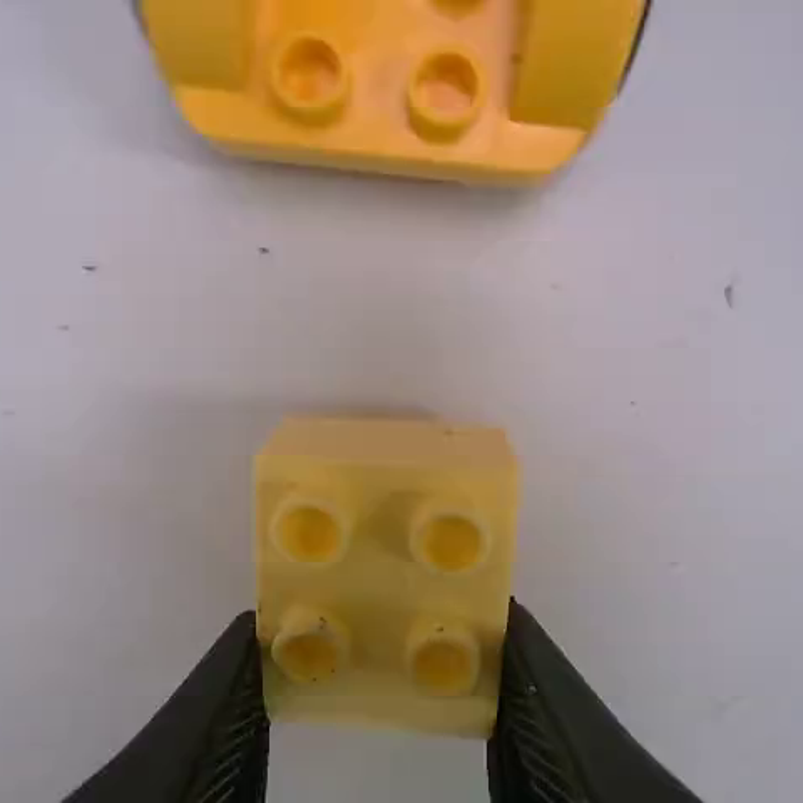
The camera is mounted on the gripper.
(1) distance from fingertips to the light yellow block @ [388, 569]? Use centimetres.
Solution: Roughly 2.0 cm.
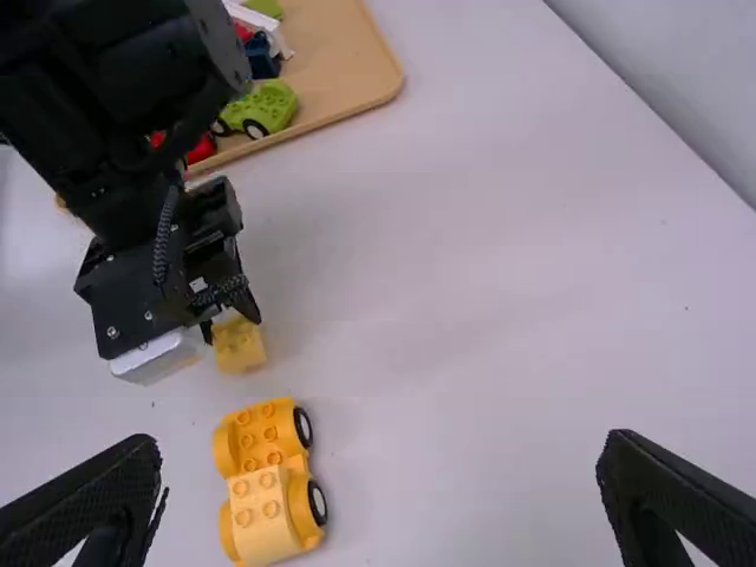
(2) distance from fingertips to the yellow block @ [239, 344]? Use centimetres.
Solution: Roughly 25.9 cm.
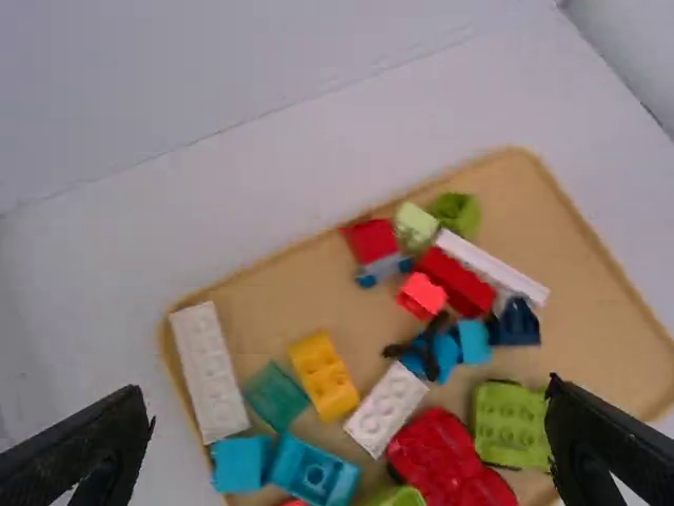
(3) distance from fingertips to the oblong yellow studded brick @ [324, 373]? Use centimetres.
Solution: Roughly 21.2 cm.
